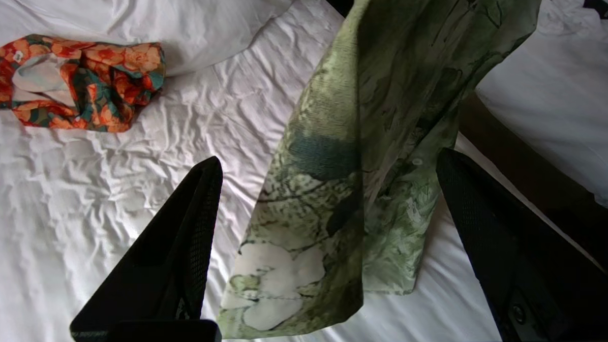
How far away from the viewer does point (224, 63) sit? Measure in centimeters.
95.6 cm, roughly.

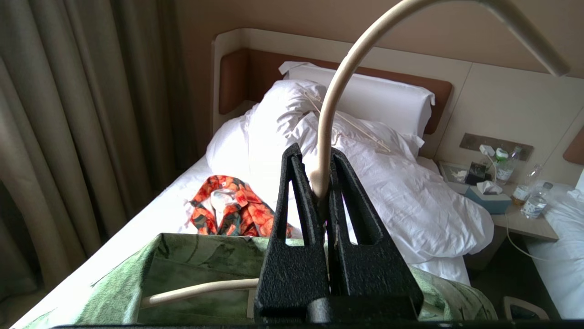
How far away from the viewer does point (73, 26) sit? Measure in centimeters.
138.9 cm, roughly.

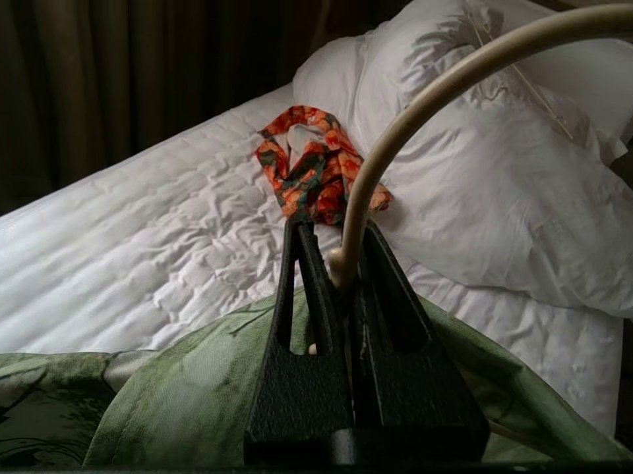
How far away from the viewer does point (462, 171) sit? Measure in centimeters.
92.6 cm, roughly.

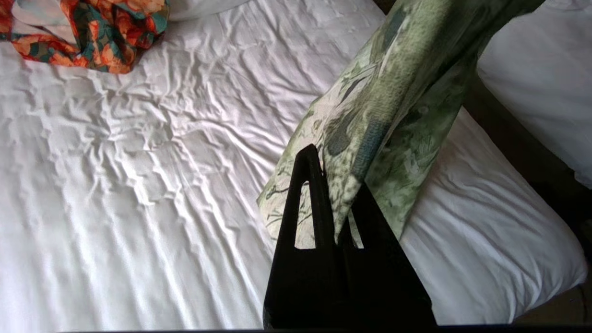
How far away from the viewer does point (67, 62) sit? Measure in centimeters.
75.4 cm, roughly.

